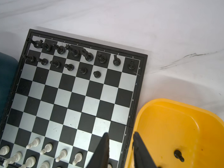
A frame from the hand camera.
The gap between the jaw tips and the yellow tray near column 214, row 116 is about 19 cm.
